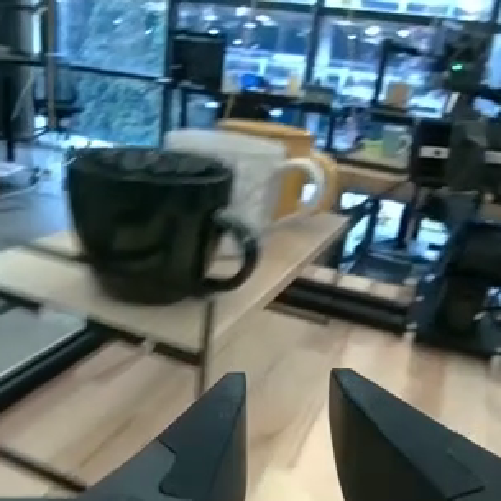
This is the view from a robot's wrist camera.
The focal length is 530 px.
Q1. For a two-finger grasp, how wide is the black mug at <150, 196> in centimetres? Roughly is fine.
A1. Around 10 cm.

Q2. Say the depth of the black mug at <150, 196>. I need it in centimetres. Roughly is fine.
A2. Around 30 cm.

Q3. I want to know how far the handle at <216, 284> is from the camera. I need it in centimetres. Roughly is fine.
A3. Around 35 cm.

